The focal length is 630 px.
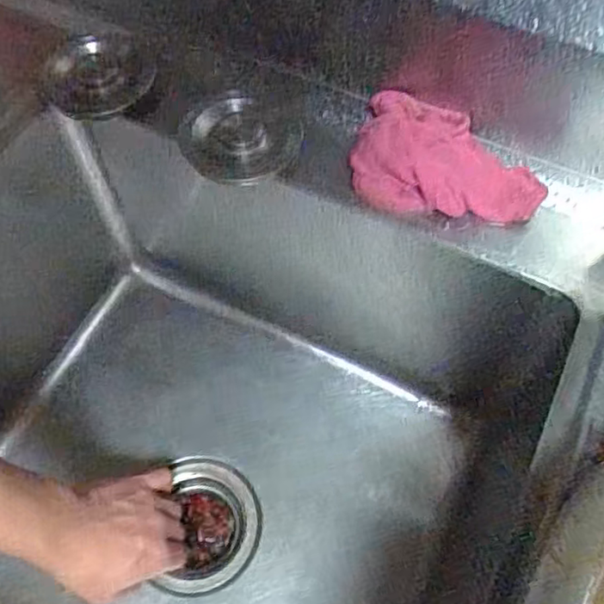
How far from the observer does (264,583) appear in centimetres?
52.8

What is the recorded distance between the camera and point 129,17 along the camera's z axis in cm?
49.6

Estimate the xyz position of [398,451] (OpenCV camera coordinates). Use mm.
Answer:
(88, 136, 579)

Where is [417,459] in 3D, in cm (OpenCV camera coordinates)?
(10.5, 14.3, 57.3)

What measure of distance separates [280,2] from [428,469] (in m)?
0.401

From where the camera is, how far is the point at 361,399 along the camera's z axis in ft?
1.971

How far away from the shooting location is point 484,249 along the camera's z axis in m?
0.406

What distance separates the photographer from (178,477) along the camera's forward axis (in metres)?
0.577

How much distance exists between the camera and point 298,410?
60.0cm

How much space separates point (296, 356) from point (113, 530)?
0.770ft

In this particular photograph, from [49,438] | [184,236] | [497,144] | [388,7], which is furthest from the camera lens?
[184,236]

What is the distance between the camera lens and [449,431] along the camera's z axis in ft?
1.904

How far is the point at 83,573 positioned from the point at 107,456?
0.502 ft

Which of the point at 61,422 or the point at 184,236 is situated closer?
the point at 61,422

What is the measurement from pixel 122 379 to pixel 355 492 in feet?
0.812

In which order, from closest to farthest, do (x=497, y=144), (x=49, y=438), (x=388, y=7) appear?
(x=388, y=7)
(x=497, y=144)
(x=49, y=438)

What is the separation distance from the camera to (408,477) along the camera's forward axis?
0.568 metres

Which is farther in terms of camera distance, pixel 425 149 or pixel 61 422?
pixel 61 422

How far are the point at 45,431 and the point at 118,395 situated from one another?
0.072 meters

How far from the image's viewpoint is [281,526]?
0.552 meters

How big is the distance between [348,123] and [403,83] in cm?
4.9

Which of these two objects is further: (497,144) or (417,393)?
(417,393)

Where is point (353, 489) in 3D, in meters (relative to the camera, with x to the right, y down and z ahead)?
(0.046, 0.168, 0.567)
